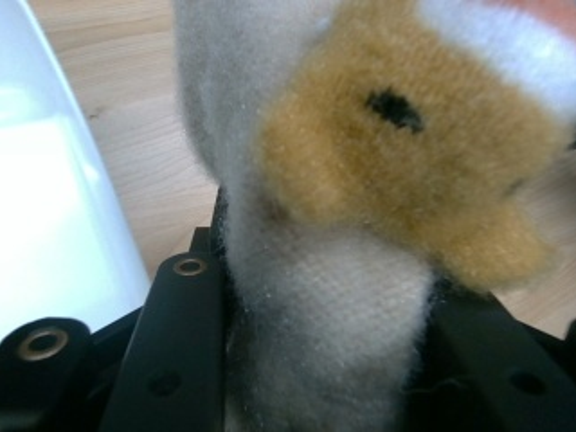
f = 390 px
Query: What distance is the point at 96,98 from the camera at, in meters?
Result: 0.271
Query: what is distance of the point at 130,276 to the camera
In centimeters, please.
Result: 24.9
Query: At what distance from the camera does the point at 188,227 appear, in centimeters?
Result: 26.9
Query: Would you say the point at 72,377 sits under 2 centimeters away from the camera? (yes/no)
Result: no
